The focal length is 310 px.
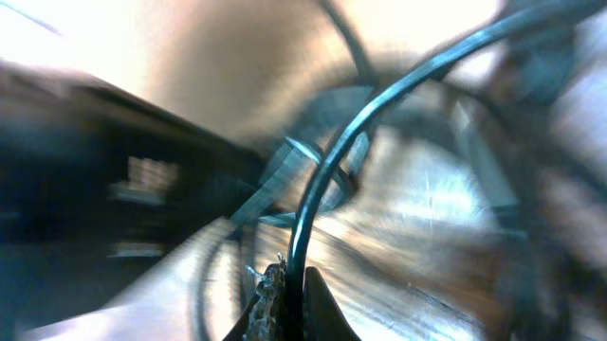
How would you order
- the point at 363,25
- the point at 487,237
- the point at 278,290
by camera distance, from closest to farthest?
1. the point at 278,290
2. the point at 487,237
3. the point at 363,25

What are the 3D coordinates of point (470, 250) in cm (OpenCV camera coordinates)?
(5.5, 2.6, 9.8)

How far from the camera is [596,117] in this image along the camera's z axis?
8.0cm

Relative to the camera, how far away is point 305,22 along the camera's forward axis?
0.444 ft

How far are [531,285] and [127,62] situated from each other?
0.913ft

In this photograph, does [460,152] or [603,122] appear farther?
[460,152]

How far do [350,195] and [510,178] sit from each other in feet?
0.18

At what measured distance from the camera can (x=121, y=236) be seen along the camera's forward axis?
94 millimetres

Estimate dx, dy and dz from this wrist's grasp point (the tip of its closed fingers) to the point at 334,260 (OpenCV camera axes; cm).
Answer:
(1.4, 0.3, 3.4)

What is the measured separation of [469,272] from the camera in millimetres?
98

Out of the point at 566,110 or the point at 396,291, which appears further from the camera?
the point at 396,291

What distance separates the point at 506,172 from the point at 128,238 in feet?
0.39

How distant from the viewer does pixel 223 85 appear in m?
0.17

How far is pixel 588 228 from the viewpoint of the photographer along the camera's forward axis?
81 mm

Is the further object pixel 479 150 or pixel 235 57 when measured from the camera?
pixel 235 57

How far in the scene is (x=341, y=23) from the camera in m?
0.12

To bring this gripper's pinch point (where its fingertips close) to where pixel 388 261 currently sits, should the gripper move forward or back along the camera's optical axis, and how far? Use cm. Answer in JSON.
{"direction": "forward", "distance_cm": 2.0}

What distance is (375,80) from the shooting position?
0.12 meters

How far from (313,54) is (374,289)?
0.328 ft

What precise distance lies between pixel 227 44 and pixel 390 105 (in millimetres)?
102

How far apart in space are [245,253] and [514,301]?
11.7 centimetres

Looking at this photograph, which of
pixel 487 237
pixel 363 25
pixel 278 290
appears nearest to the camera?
pixel 278 290

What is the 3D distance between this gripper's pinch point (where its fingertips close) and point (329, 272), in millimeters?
39

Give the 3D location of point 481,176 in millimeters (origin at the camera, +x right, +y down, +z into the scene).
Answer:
(57, 2, 96)

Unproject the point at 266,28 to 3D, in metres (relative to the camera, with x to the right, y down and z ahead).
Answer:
(-0.017, -0.069, 0.150)

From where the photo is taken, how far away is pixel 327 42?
129 millimetres

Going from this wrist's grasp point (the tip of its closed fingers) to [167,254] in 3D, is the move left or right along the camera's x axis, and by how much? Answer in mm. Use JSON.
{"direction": "left", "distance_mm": 49}
